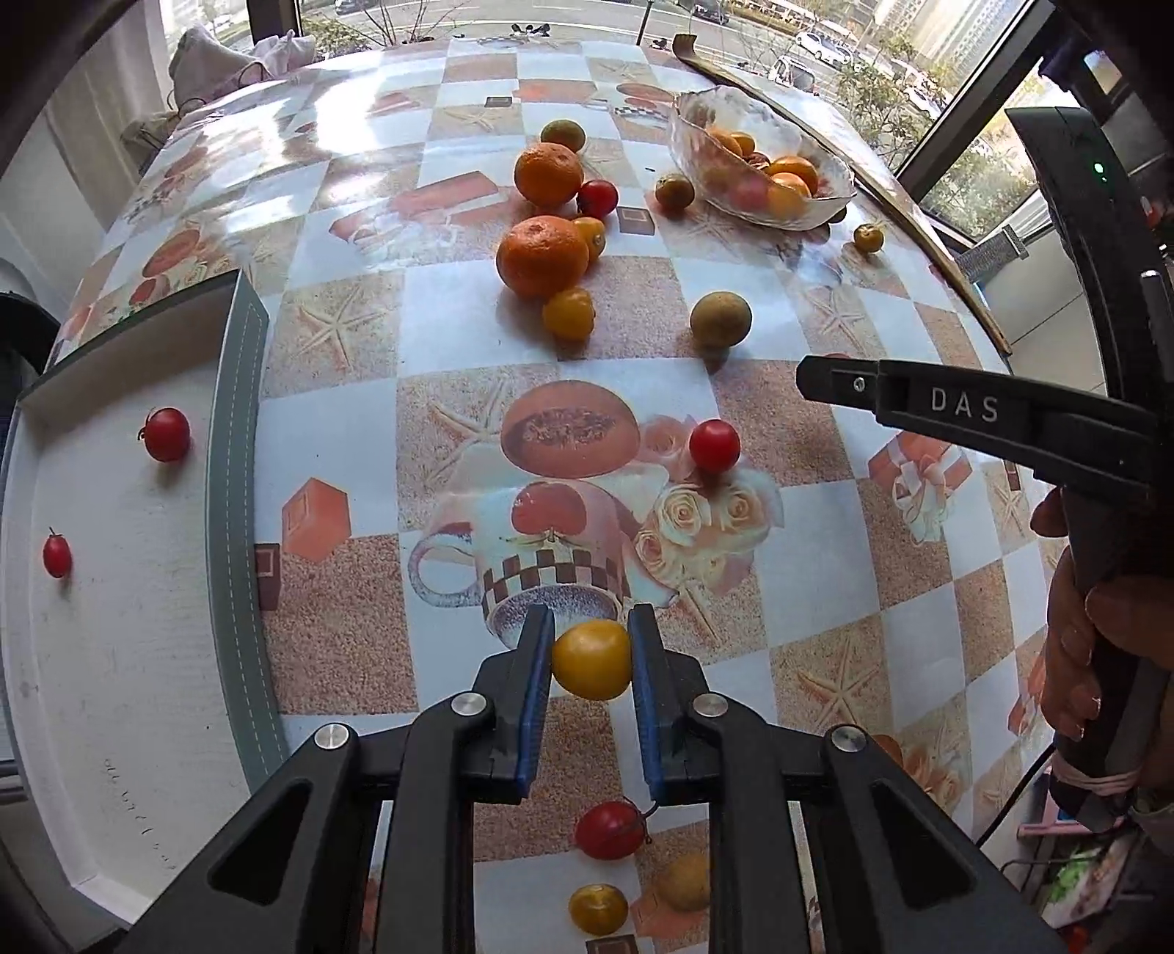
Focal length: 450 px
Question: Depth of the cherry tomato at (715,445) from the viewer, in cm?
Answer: 16.2 cm

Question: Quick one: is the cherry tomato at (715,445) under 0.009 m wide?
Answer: no

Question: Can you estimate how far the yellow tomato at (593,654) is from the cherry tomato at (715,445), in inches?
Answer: 3.6 in

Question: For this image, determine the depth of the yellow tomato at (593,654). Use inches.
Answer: 4.2 in

